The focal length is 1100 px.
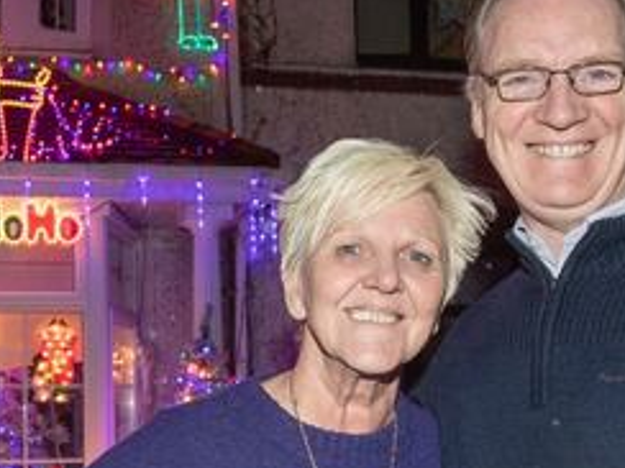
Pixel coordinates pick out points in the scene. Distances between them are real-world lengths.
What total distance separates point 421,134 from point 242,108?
1693 millimetres

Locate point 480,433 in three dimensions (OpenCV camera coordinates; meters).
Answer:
(0.30, 0.36, 1.99)

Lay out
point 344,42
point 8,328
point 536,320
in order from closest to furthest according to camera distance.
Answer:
point 536,320 → point 8,328 → point 344,42

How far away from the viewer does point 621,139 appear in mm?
2037

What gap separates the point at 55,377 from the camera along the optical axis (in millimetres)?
8089

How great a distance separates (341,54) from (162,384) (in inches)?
133

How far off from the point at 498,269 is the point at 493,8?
8.73 metres

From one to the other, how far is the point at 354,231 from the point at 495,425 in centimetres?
44

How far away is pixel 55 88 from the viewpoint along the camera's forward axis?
8492 millimetres

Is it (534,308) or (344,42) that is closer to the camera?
(534,308)

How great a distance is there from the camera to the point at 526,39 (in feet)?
6.70

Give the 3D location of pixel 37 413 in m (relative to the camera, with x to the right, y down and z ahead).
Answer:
(-2.10, 1.36, 8.13)

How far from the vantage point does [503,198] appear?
10.2 metres

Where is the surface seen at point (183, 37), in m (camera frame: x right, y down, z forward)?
(-1.11, -1.65, 9.41)

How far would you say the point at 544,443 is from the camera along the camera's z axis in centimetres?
186

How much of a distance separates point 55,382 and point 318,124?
341 cm

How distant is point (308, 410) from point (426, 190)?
0.48 m

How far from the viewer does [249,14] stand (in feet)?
32.4

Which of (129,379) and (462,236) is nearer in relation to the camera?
(462,236)

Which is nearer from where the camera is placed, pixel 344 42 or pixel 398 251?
pixel 398 251

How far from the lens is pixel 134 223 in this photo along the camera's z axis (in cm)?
935

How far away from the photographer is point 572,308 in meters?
1.93

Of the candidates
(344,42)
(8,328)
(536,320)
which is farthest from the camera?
(344,42)
